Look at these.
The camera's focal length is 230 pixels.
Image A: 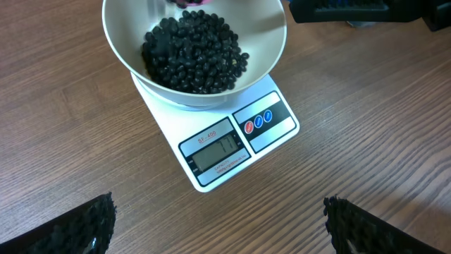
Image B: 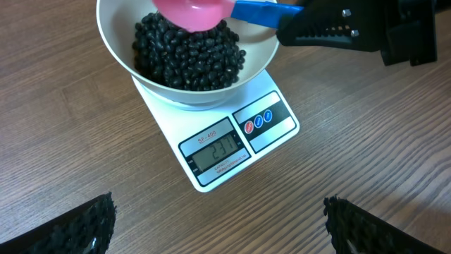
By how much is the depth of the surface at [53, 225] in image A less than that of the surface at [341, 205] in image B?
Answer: 24 mm
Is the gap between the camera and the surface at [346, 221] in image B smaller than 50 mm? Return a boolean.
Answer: false
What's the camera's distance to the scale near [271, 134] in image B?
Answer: 280 mm
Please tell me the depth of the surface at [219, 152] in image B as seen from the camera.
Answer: 263 mm
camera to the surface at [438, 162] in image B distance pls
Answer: 330 mm
